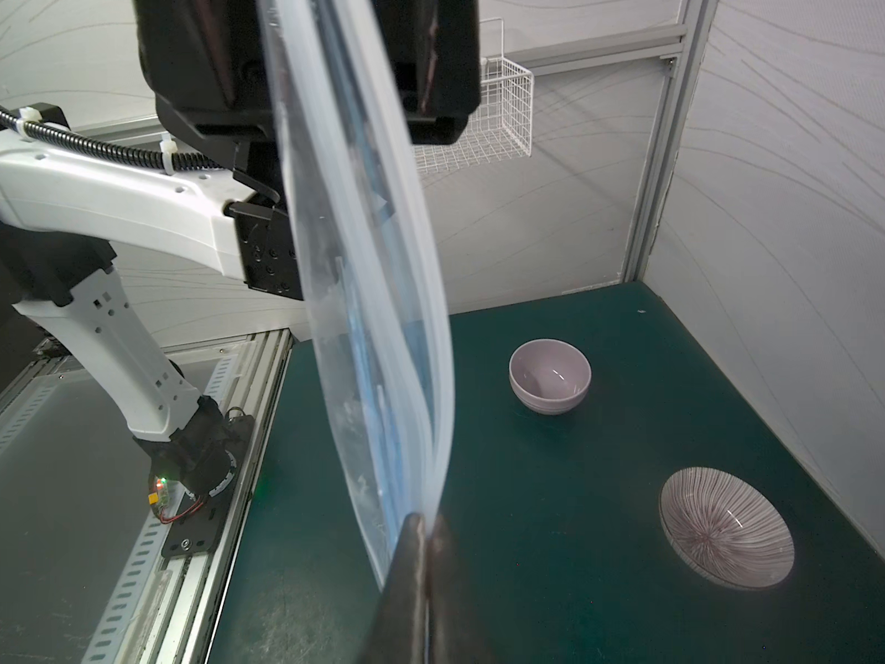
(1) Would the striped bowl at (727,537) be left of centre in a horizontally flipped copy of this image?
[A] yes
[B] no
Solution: [A]
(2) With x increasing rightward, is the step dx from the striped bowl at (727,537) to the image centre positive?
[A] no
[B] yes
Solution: [A]
